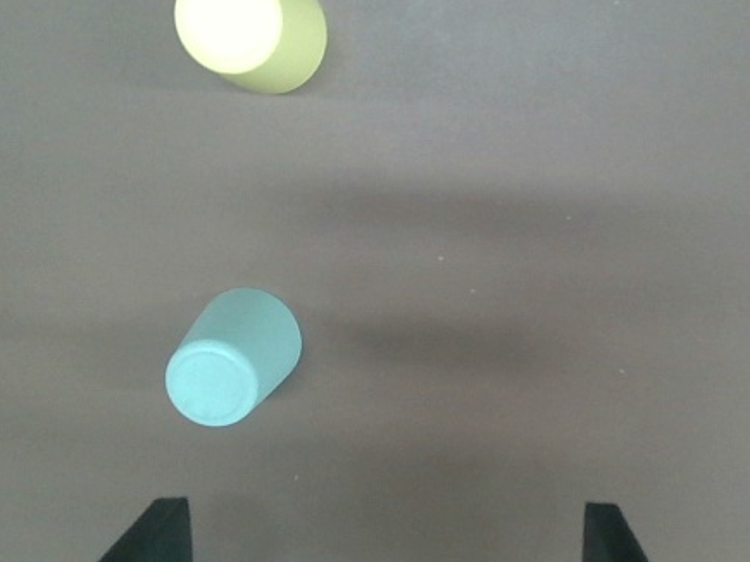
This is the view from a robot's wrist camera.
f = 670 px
the light blue cup near (240, 349) long side: 9.9 cm.
